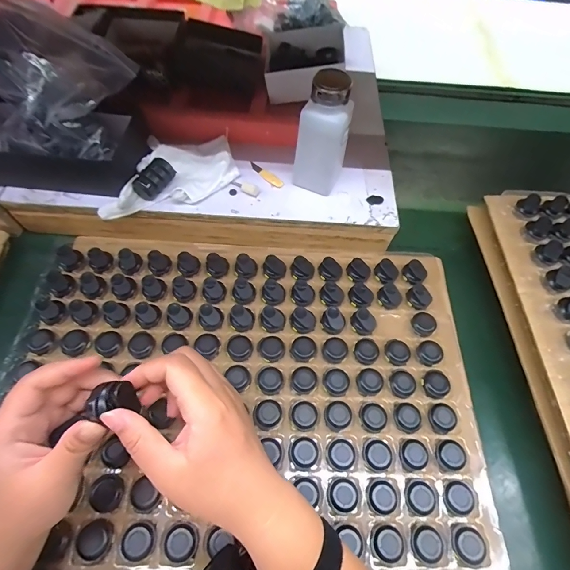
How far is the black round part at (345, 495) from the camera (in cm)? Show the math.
Edge pixels: (343, 478), (343, 513)
Real size across the view ≈ 3.3 cm
Size in the image = 513 - 478 = 35 px
Focal length ≈ 340 px
Depth = focal length * real size / size in the image = 340 * 3.3 / 35 = 32.1 cm
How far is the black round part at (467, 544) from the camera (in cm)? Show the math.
Edge pixels: (470, 527), (470, 565)
Real size across the view ≈ 3.5 cm
Size in the image = 565 - 527 = 38 px
Depth = focal length * real size / size in the image = 340 * 3.5 / 38 = 31.3 cm
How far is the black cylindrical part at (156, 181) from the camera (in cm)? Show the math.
Edge pixels: (169, 163), (137, 195)
Real size across the view ≈ 5.6 cm
Size in the image = sqrt((169 - 137)^2 + (195 - 163)^2) = 45 px
Depth = focal length * real size / size in the image = 340 * 5.6 / 45 = 42.3 cm
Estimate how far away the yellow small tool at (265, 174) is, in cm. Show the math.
Edge pixels: (250, 161), (282, 186)
Real size across the view ≈ 5.5 cm
Size in the image = sqrt((282 - 250)^2 + (186 - 161)^2) = 41 px
Depth = focal length * real size / size in the image = 340 * 5.5 / 41 = 45.6 cm
